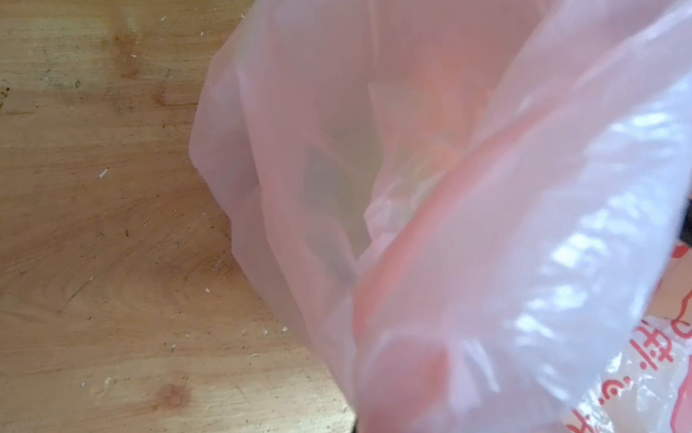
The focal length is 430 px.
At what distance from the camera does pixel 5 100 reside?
0.757ft

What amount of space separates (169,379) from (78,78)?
15.2 cm

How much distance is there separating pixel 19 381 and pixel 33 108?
0.121 m

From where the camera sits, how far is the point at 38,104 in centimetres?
23.3

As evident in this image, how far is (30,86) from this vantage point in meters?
0.233

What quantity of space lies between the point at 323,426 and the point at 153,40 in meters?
0.215

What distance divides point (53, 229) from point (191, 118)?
0.265 ft

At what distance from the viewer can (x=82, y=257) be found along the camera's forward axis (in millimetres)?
232

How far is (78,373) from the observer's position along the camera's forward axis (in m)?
0.229

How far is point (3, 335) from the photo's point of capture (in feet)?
0.738

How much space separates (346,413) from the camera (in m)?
0.247

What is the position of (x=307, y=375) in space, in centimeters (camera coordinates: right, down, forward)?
(-1.8, 7.6, 24.5)

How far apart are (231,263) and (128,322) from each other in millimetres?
52

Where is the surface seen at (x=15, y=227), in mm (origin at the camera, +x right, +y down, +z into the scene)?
(-156, 3, 228)

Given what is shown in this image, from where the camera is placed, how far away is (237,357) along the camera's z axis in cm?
24.0

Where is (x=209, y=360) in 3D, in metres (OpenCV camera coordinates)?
(-0.066, 0.065, 0.238)

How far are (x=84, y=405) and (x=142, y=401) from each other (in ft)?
0.079

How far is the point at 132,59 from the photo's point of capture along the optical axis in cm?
24.2
